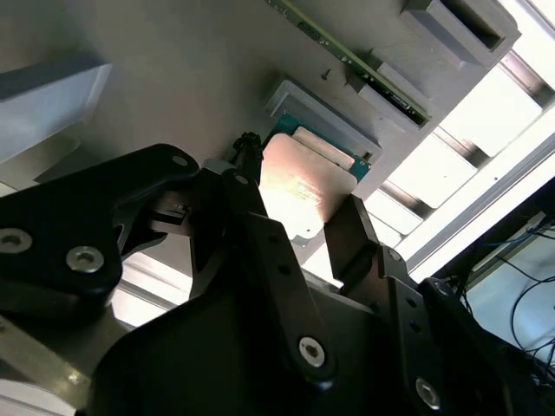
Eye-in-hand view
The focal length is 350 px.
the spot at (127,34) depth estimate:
6 inches
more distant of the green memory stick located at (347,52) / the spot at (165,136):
the spot at (165,136)
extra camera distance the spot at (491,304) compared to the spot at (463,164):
40 inches
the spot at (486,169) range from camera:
7 inches
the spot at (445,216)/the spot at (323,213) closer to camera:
the spot at (323,213)
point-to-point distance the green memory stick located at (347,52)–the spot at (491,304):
53 inches
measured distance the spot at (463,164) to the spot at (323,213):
3 inches
